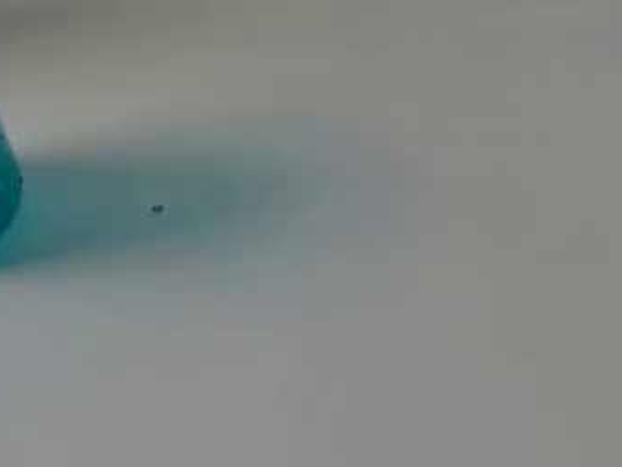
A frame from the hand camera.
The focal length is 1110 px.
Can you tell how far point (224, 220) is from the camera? 0.47 meters
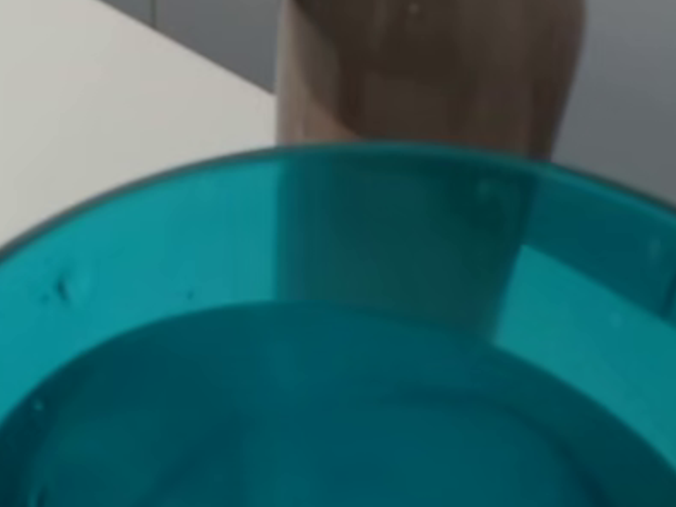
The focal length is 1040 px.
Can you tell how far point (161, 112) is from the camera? 0.42 meters
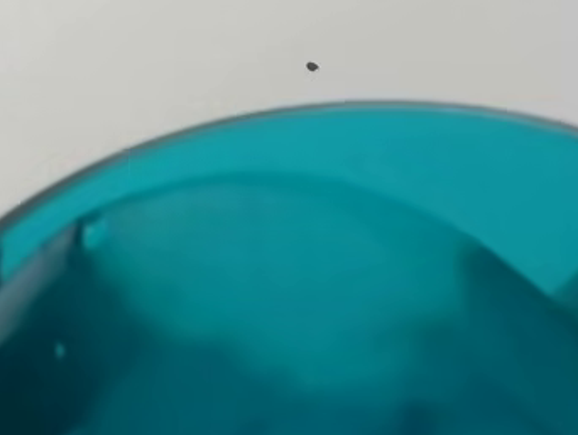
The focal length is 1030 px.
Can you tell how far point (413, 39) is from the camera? 0.33 meters
